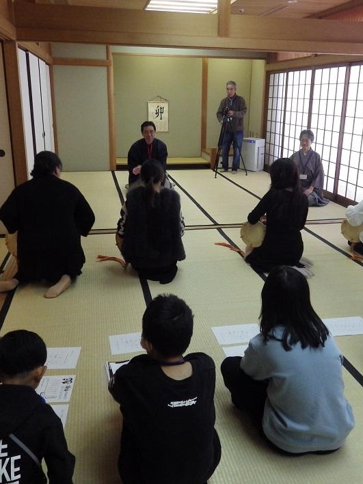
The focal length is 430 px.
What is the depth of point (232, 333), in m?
2.62
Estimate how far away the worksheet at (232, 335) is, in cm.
262.1
